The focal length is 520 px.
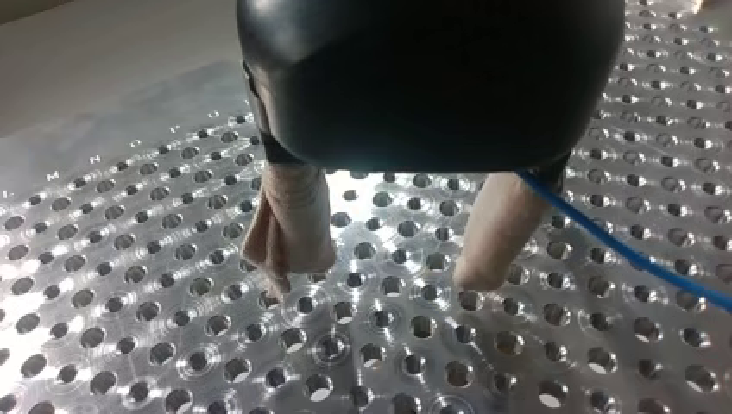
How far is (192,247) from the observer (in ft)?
0.697

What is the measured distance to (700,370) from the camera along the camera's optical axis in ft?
0.525

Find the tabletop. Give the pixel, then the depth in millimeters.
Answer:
(130, 285), 202 millimeters

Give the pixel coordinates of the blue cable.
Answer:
[622, 250]

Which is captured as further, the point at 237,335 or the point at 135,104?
the point at 135,104

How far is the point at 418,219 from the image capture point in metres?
0.211

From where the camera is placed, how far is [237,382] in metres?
0.171

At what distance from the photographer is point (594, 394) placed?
0.519ft

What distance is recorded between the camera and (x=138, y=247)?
215mm

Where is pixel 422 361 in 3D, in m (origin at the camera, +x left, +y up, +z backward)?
(-0.016, -0.045, -0.170)

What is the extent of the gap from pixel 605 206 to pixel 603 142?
3.9 cm

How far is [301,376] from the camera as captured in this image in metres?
0.170

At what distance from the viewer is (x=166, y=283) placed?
201 millimetres

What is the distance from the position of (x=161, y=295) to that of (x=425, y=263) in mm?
100

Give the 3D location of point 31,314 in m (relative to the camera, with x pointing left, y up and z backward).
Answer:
(0.127, -0.034, -0.197)

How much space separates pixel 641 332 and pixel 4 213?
263mm

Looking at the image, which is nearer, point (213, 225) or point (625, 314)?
point (625, 314)

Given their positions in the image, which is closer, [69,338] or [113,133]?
[69,338]

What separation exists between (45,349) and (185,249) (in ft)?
0.193
